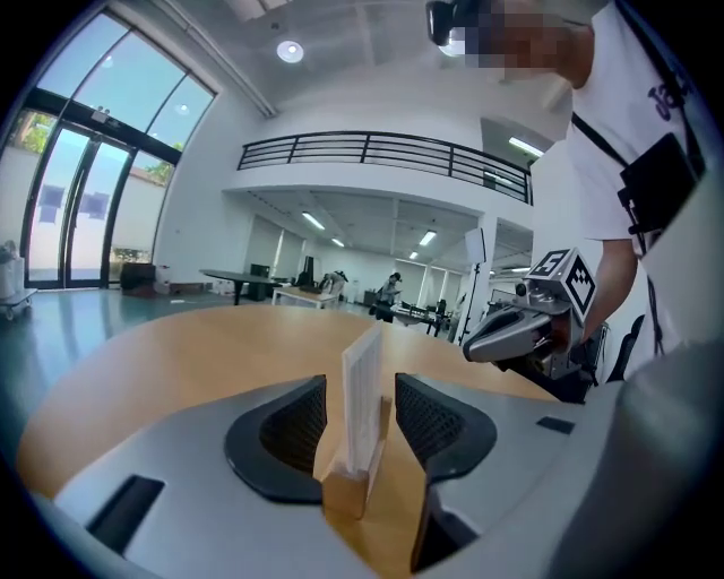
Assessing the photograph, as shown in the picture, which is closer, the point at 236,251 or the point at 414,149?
the point at 414,149

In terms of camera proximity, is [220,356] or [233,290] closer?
[220,356]

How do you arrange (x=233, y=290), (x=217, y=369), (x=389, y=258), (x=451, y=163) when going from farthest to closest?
(x=389, y=258)
(x=233, y=290)
(x=451, y=163)
(x=217, y=369)

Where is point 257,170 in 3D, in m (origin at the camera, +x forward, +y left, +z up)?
(2.743, 2.099, 2.589)

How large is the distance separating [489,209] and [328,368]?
304.0 centimetres

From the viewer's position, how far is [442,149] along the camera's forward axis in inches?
89.15

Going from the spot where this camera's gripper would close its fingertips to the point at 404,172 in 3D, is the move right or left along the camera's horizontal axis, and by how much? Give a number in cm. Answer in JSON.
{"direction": "right", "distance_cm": 68.1}

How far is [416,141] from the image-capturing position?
233.7 centimetres

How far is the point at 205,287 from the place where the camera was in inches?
124.98

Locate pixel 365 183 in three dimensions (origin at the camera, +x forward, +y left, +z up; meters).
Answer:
(2.390, -0.097, 1.752)

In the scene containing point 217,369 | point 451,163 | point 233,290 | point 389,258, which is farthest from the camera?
point 389,258

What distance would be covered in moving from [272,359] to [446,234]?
15.405ft

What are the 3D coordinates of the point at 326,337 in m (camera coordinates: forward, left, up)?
(0.474, 0.095, -0.119)

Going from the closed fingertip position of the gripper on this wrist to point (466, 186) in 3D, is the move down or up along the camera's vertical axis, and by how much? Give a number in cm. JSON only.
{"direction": "up", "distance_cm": 173.7}

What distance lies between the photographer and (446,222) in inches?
131.57

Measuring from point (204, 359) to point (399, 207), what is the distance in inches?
149.19

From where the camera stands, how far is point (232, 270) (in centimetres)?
390.6

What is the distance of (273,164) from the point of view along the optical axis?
2.780 meters

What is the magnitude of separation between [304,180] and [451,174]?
248.5 cm

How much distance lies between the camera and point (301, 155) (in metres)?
2.694

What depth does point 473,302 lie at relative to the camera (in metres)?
2.194

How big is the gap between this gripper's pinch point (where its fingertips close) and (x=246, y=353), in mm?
301

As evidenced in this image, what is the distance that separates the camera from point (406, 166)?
2435 mm

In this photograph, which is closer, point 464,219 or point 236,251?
point 464,219

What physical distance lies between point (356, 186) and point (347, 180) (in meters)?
0.193

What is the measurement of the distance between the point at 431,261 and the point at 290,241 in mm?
4934

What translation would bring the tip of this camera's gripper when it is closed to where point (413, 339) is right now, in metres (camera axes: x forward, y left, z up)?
(0.494, -0.189, -0.108)
